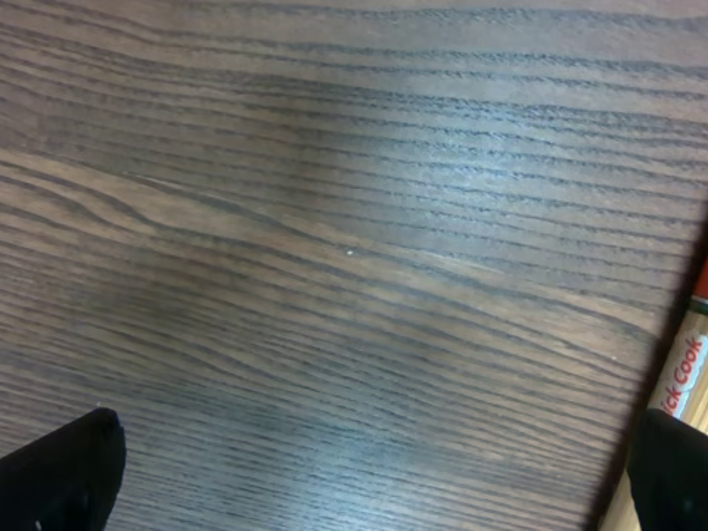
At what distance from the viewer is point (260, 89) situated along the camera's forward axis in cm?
17.0

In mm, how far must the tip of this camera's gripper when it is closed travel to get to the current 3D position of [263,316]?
94

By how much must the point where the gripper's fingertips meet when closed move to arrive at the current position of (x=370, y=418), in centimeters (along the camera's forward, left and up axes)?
(9.1, -0.4, -2.5)

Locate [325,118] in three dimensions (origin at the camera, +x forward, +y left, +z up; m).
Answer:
(0.171, 0.010, 0.052)

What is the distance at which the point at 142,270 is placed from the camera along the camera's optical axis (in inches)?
7.01

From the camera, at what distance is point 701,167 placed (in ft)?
0.572

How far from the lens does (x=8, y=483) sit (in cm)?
6.6

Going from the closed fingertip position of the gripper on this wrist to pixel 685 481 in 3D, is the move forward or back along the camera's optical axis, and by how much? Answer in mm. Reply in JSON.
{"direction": "back", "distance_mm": 21}

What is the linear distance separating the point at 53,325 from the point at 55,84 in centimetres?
8.6

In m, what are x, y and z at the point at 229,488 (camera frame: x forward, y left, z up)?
(0.190, 0.049, -0.088)

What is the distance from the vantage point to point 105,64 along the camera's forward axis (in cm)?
16.8

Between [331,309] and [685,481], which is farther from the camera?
[331,309]

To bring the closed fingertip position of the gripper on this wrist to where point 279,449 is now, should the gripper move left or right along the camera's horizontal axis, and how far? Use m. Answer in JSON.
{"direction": "left", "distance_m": 0.031}

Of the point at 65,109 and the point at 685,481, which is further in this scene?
the point at 65,109

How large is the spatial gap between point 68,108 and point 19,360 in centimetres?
9.5

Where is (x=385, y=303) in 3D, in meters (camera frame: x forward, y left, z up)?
(0.180, -0.012, -0.014)

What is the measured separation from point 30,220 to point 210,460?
0.111 m

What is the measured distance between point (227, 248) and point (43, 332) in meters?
0.076

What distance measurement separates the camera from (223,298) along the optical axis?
0.179 m

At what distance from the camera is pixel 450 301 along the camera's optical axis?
0.591 ft

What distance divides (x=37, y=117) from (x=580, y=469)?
244mm

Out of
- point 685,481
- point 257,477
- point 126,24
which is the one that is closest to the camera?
point 685,481

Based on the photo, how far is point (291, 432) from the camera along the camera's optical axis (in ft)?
0.613

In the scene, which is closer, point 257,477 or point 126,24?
point 126,24

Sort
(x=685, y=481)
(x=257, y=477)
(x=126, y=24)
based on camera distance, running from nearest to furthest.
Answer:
1. (x=685, y=481)
2. (x=126, y=24)
3. (x=257, y=477)

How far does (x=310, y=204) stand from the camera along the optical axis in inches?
6.89

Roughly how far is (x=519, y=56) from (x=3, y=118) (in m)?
0.184
